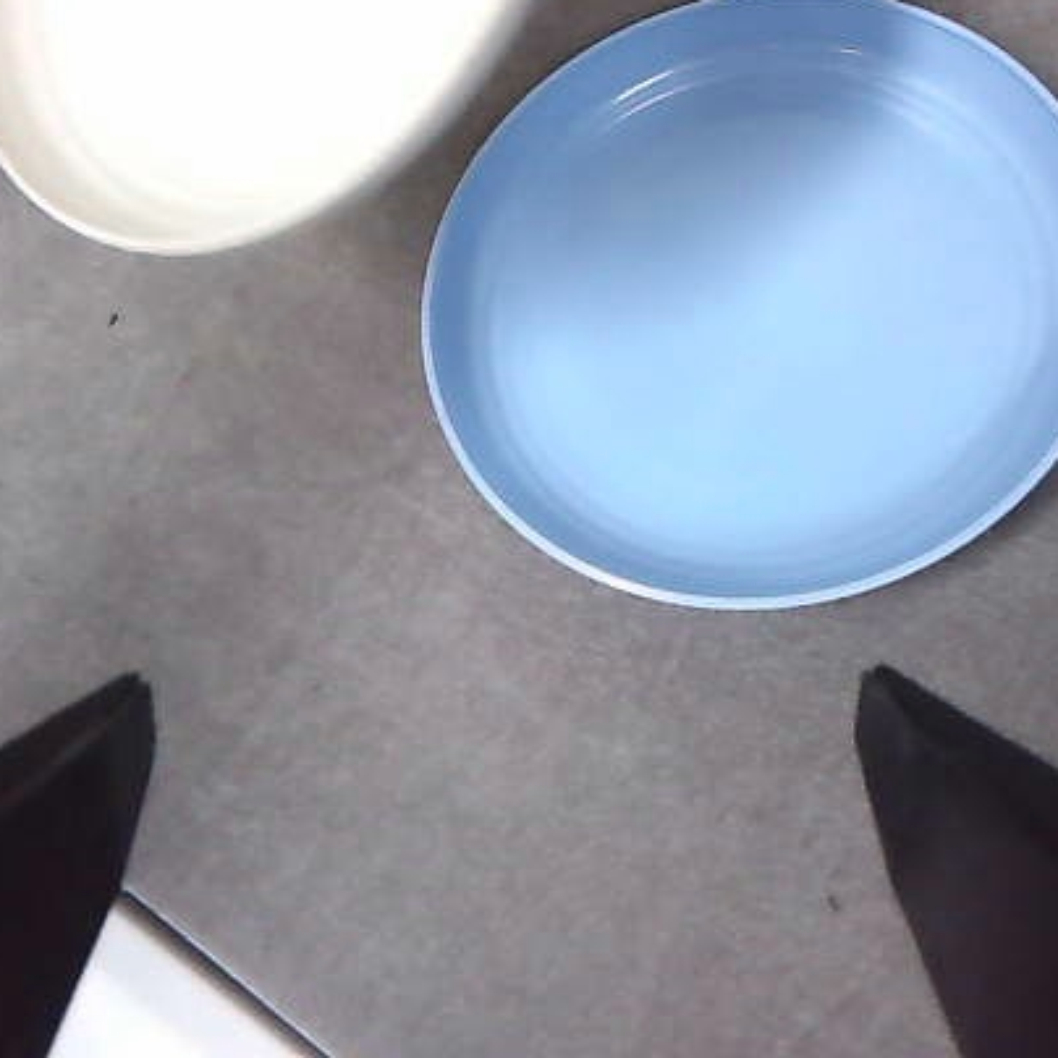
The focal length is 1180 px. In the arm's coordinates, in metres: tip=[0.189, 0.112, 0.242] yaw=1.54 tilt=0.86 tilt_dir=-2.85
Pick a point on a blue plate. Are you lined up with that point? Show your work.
Blue plate: pixel (773, 305)
Spot straight below the gripper: (778, 871)
Error right in the picture ≈ 0.014 m
Error up in the picture ≈ 0.162 m
Picture right, in the arm's axes = (cos(yaw), sin(yaw)) = (cos(1.54), sin(1.54)) = (0.031, 1.000)
Picture up, in the arm's axes = (-sin(yaw), cos(yaw)) = (-1.000, 0.031)
Move = error right · picture right + error up · picture up = 0.014 · (0.031, 1.000) + 0.162 · (-1.000, 0.031) = (-0.162, 0.019) m
Target = tip + move = (0.189, 0.112) + (-0.162, 0.019) = (0.027, 0.131) m
Distance to move = √((-0.162)² + 0.019²) = 0.163 m
Lined up (within 0.02 m)? 0.163 ≥ 0.02, so no
